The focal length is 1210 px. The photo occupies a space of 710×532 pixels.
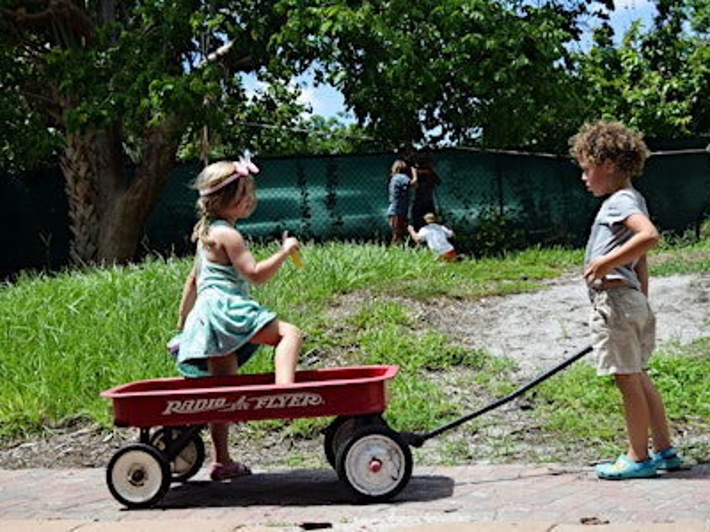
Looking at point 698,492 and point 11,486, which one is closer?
point 698,492

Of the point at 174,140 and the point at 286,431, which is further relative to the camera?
the point at 174,140

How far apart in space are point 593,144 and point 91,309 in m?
5.10

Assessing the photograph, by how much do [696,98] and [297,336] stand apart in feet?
52.0

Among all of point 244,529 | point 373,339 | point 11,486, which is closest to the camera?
point 244,529

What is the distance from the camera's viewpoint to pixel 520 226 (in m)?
17.2

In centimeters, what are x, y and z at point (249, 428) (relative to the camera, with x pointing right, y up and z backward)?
(-62, -96, -716)

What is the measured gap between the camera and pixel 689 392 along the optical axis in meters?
6.91

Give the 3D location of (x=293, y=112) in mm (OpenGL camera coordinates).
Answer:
(-1102, 2765, -21753)

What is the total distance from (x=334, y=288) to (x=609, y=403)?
3.32 m

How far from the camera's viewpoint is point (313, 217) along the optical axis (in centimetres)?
1743

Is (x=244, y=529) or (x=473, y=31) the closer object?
(x=244, y=529)

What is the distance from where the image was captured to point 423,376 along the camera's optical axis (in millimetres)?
7722

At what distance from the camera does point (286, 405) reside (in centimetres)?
521

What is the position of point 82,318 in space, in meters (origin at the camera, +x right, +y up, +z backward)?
(-2.05, -0.39, -9.13)

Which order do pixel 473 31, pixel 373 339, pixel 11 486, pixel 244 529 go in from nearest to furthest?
pixel 244 529 < pixel 11 486 < pixel 373 339 < pixel 473 31

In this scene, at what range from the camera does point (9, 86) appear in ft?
53.2

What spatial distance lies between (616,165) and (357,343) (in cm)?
322

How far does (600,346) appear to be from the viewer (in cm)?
548

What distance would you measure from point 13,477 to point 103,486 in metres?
0.71

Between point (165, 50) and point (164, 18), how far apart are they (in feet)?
1.29

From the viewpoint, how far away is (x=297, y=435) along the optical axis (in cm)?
696

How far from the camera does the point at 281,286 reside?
31.4ft
